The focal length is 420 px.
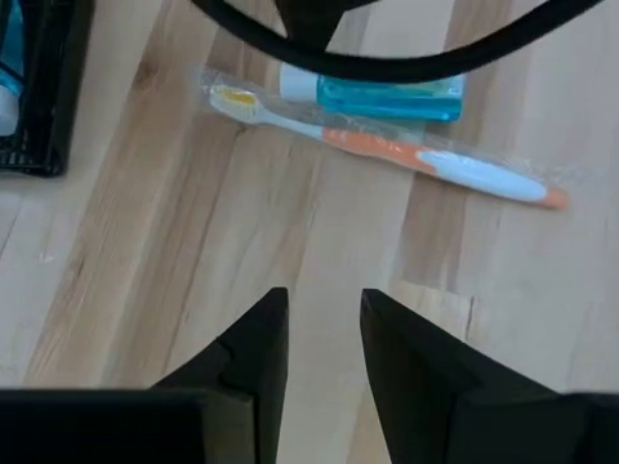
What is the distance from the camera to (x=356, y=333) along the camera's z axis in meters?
0.201

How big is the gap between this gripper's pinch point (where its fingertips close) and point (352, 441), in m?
0.113

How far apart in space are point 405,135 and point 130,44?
0.590 ft

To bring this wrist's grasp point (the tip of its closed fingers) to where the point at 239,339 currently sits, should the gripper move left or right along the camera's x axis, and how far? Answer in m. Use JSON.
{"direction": "left", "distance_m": 0.017}

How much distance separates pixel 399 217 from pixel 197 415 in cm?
18.6

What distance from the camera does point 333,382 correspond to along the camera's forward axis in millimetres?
198

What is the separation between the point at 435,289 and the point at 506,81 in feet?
0.374

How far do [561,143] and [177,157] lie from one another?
0.200 meters

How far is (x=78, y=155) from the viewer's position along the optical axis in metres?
0.243

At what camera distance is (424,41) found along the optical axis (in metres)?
0.230

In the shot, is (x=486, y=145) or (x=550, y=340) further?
(x=486, y=145)

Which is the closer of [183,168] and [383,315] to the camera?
[383,315]

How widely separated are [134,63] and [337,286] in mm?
185

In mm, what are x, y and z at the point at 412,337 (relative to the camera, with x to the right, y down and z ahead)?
(18, 19, 76)

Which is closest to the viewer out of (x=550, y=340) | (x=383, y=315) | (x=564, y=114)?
(x=383, y=315)

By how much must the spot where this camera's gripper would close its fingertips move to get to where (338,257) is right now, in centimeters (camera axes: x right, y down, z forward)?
(1.0, -0.6, 10.1)

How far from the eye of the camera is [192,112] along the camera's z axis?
0.786ft

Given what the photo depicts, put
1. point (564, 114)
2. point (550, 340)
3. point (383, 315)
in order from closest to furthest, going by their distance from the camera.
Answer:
1. point (383, 315)
2. point (550, 340)
3. point (564, 114)

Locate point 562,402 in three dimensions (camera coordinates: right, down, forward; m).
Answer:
(0.023, 0.016, 0.039)

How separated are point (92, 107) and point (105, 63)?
0.030 meters

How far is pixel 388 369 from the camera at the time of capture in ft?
0.269

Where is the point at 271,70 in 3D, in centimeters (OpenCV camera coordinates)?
(-2.2, -9.3, 23.9)

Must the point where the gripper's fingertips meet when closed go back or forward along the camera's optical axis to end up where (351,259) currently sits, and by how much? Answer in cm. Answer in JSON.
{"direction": "forward", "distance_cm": 10.0}

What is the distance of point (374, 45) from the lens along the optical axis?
23.4 centimetres

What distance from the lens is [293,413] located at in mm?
196

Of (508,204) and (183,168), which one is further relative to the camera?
(183,168)

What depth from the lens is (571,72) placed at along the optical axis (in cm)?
21.6
